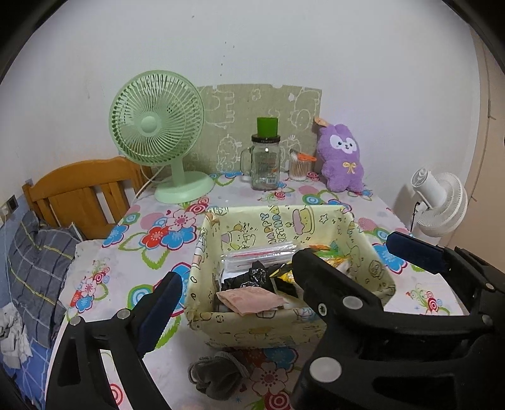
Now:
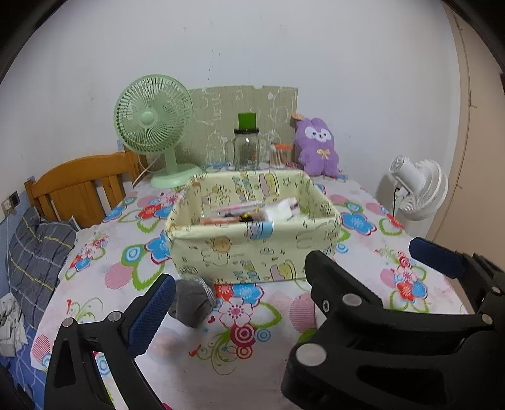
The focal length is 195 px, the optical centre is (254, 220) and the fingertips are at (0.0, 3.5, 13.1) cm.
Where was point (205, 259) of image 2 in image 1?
[239, 339]
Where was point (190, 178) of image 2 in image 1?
[207, 214]
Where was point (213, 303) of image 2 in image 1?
[246, 375]
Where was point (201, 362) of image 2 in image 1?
out of view
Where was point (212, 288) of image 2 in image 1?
[244, 361]
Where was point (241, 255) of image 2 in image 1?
[281, 334]
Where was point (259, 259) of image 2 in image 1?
[300, 333]
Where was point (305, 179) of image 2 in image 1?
[346, 219]
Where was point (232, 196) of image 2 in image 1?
[259, 234]
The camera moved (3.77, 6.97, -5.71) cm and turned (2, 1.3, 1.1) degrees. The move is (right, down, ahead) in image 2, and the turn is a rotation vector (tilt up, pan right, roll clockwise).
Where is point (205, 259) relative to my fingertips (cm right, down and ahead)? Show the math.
In image 1: (239, 339)
Lens distortion: too large to triangulate
Depth by eye: about 20.3 cm
Right of the camera: about -5.3 cm
Down from the camera: about 4.2 cm
From the fingertips = (right, down, depth) - fingertips = (-5.3, 4.2, 20.3) - (0.0, 3.5, 13.1) = (-5.3, 0.7, 7.2) cm
Between the fingers? no
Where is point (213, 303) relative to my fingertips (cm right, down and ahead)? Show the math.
In image 1: (246, 375)
Lens distortion: too large to triangulate
Depth by eye: about 20.1 cm
Right of the camera: about -4.6 cm
Down from the camera: about 9.3 cm
From the fingertips = (right, down, depth) - fingertips = (-4.6, 9.3, 20.1) - (0.0, 3.5, 13.1) = (-4.6, 5.8, 7.0) cm
Between the fingers? no
